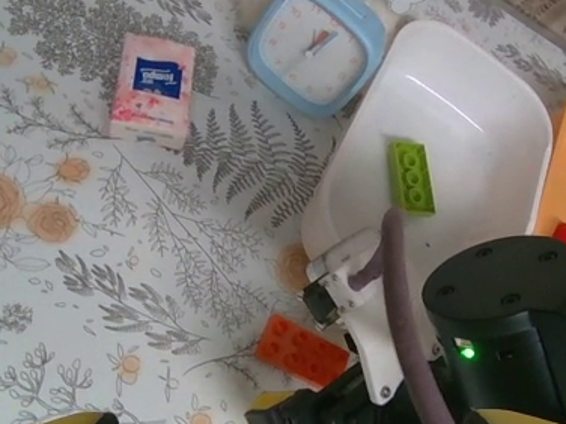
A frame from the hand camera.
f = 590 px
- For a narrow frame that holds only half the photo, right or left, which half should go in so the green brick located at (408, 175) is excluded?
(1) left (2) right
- 1
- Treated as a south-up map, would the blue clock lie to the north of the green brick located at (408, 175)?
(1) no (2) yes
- 1
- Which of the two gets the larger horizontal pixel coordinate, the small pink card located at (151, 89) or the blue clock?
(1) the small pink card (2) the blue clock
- 2
